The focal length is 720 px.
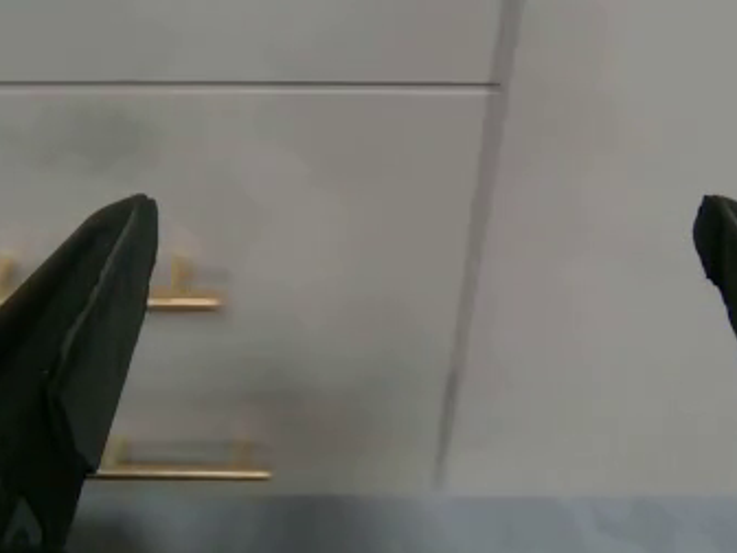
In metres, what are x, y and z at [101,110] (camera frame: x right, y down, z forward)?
(-0.117, -0.073, 0.312)

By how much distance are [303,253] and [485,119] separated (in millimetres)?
132

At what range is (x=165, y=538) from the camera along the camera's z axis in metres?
0.747

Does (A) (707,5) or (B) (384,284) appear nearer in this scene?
(A) (707,5)

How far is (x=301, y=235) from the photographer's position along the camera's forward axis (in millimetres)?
388

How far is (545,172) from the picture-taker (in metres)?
0.357

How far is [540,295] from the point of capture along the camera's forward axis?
1.474ft

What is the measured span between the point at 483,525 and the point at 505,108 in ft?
1.748

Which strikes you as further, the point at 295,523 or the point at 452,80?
the point at 295,523

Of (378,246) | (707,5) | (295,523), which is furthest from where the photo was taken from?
(295,523)

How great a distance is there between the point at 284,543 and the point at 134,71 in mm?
566

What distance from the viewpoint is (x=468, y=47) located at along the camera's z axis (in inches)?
11.55

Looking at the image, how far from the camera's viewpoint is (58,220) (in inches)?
14.67

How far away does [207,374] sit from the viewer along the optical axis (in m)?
0.514

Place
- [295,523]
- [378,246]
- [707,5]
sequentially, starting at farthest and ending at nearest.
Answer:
[295,523], [378,246], [707,5]

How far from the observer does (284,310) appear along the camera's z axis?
450 mm

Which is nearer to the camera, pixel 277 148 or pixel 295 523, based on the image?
pixel 277 148

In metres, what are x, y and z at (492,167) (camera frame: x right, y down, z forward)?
(0.061, -0.054, 0.353)

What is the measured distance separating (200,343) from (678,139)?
1.032 ft

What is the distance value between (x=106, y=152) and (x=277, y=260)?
0.113 metres

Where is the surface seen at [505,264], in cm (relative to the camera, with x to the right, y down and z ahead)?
(8.0, -0.8, 42.0)

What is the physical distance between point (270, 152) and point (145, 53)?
0.239ft

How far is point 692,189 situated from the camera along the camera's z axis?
0.371 m
